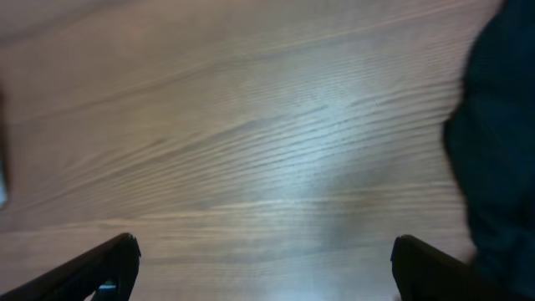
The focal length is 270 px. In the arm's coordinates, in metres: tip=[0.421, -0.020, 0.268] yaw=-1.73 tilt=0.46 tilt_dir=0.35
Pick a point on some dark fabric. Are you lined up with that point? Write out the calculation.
Dark fabric: at (489, 129)
Going straight down, the gripper lands at: (315, 168)
Gap right in the image ≈ 0.195 m
Gap up in the image ≈ 0.053 m
Image right, in the arm's axes = (cos(yaw), sin(yaw)) = (cos(-1.73), sin(-1.73)) = (-0.159, -0.987)
Image up, in the arm's axes = (-sin(yaw), cos(yaw)) = (0.987, -0.159)
Move = gap right * image right + gap up * image up = 0.195 * (-0.159, -0.987) + 0.053 * (0.987, -0.159) = (0.021, -0.201) m
Goal = tip + move = (0.421, -0.020) + (0.021, -0.201) = (0.442, -0.221) m
Length of the move = sqrt(0.021^2 + (-0.201)^2) = 0.202 m
Lined up (within 0.02 m)? 0.202 >= 0.02, so no
